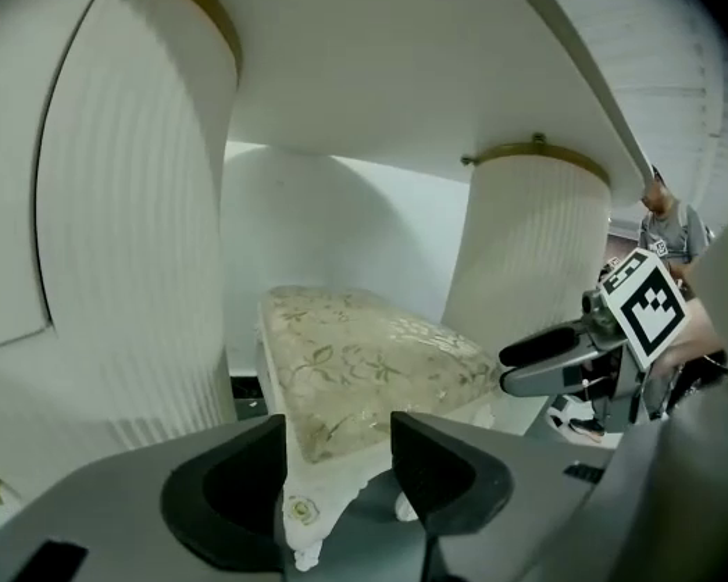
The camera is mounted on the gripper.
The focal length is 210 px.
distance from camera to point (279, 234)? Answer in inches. 19.8 inches
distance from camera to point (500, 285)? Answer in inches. 12.5 inches
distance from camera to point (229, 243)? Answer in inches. 18.0 inches
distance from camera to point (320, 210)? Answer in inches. 20.6 inches
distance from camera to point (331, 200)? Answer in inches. 20.7 inches
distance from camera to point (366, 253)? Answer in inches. 23.7 inches
